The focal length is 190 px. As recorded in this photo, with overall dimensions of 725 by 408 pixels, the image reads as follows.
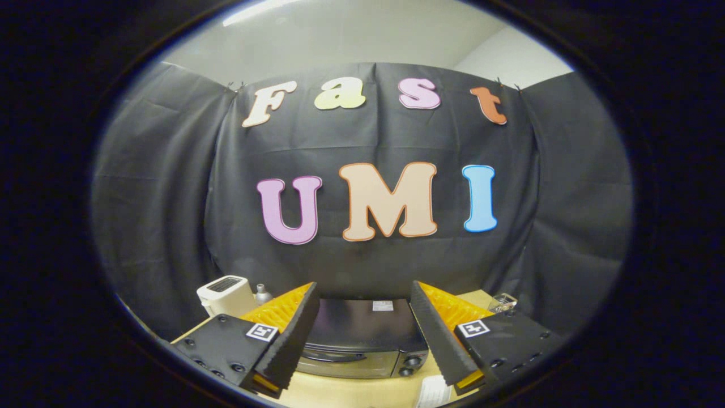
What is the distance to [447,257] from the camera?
27.07 inches

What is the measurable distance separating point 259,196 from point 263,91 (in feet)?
2.233

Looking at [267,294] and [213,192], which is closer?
[267,294]

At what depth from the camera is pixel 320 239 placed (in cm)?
70.2

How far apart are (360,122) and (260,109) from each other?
54.0cm

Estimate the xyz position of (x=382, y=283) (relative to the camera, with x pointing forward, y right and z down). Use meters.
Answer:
(0.702, 0.063, 0.336)

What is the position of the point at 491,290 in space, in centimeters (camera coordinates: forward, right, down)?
(70.5, 64.1, 46.7)

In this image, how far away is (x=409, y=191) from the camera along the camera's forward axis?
672 millimetres

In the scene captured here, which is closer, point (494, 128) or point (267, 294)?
point (267, 294)

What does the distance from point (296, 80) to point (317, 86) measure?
161mm

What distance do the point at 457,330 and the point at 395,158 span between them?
680 mm

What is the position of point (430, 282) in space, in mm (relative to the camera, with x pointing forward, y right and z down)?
(695, 269, 342)

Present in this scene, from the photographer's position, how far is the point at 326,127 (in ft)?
2.225

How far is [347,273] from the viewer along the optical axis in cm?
70.5

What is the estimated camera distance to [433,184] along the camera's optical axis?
0.675 metres

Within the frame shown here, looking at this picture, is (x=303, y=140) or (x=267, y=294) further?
(x=303, y=140)

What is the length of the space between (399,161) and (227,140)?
2.852ft

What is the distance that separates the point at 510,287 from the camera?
0.720m

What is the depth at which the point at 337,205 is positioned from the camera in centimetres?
68.6

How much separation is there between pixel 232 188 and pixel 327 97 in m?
0.650

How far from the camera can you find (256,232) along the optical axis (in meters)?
0.715
